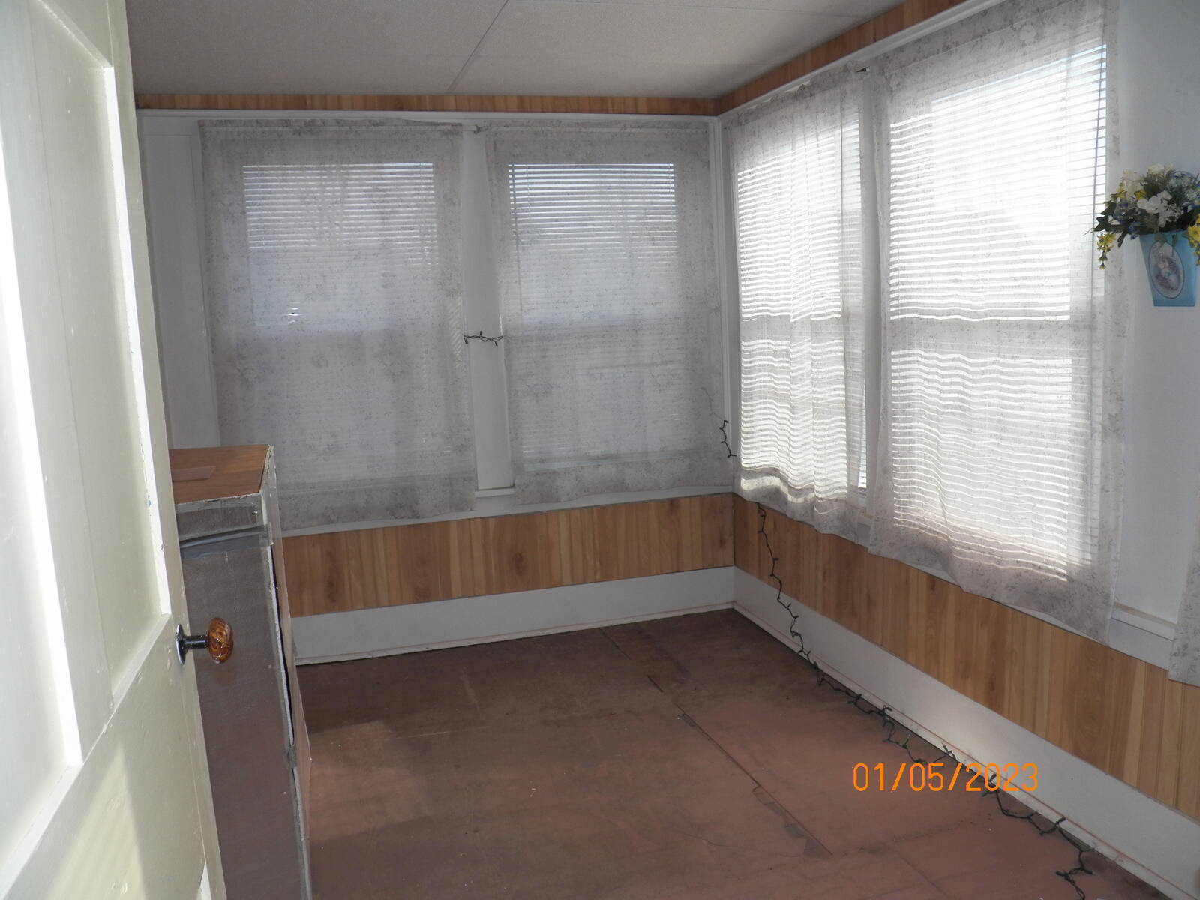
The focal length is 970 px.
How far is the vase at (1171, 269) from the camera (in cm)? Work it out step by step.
Opposite edges: (1165, 233), (1180, 306)
True span ≈ 15.7 cm
Span in pixels = √((1180 − 1165)² + (306 − 233)²) = 75 px
Distance from the camera = focal length × true span / span in pixels = 970 × 15.7 / 75 = 203.1 cm
